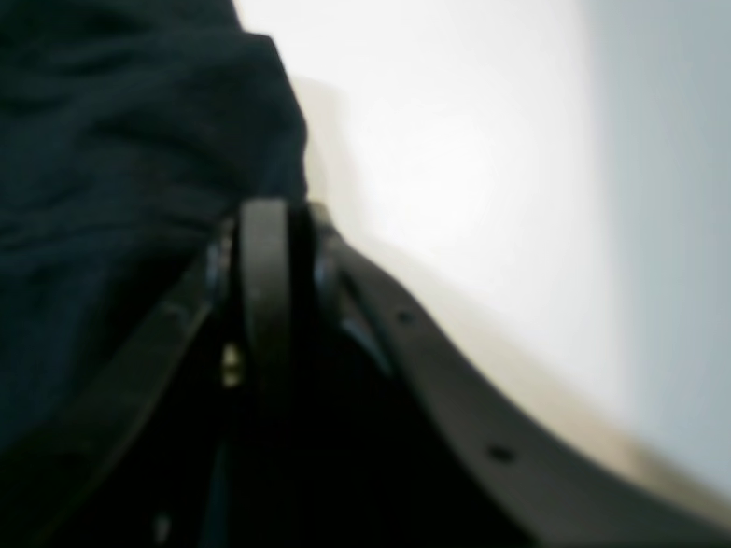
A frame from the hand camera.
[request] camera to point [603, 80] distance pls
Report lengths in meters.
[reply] ~0.131 m
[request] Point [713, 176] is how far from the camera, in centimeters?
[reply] ~12.7 cm
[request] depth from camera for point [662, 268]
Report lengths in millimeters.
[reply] ~120 mm
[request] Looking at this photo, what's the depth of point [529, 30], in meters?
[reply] ~0.133 m
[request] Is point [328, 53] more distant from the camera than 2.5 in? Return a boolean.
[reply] true
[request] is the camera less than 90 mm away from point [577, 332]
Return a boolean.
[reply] false
